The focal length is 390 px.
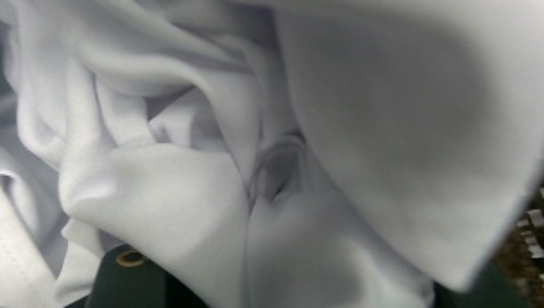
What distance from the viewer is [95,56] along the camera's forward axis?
9.0 centimetres

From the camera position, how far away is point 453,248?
2.76 inches

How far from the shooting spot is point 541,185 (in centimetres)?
17.4

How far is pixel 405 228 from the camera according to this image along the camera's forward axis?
0.072 m

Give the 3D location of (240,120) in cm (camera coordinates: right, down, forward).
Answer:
(-0.7, -0.7, 8.5)

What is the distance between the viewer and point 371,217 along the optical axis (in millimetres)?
74

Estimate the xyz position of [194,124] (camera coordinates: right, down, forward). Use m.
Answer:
(-0.019, -0.007, 0.092)

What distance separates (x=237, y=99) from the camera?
0.085 metres

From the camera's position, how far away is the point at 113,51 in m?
0.090

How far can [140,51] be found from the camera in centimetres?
8.9

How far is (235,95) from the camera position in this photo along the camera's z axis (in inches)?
3.34

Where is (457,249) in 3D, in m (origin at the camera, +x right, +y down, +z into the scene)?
(0.032, 0.017, 0.070)
